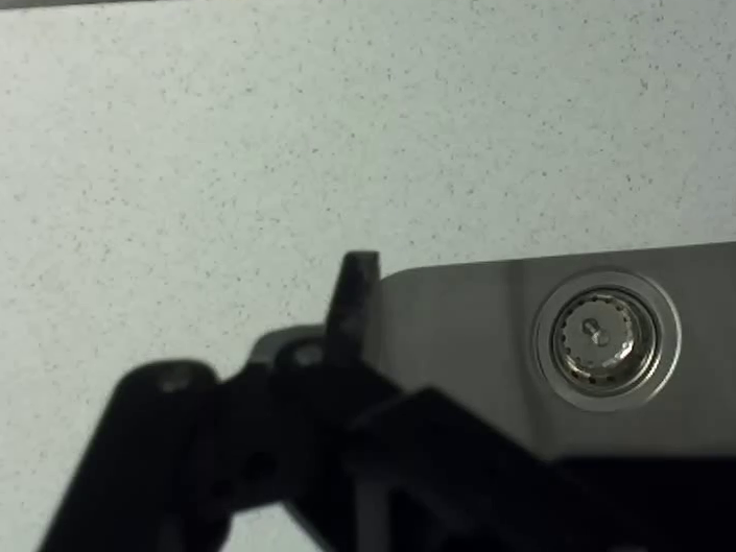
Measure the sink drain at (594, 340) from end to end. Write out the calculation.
Real size ≈ 11.2 cm
Opposite edges: (537, 340), (679, 340)
Apparent size = 679 - 537 = 142 px
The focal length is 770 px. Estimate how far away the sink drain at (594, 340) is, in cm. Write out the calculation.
Distance from the camera = focal length * real size / apparent size = 770 * 11.2 / 142 = 60.7 cm
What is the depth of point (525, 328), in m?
0.593
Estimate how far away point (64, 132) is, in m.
0.413
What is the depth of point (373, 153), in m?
0.425
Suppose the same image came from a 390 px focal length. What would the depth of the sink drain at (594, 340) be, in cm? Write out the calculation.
Distance from the camera = focal length * real size / apparent size = 390 * 11.2 / 142 = 30.8 cm
